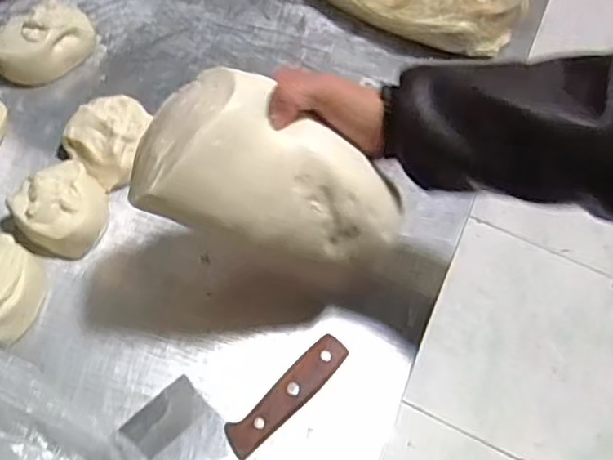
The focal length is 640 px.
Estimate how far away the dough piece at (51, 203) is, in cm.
60.2
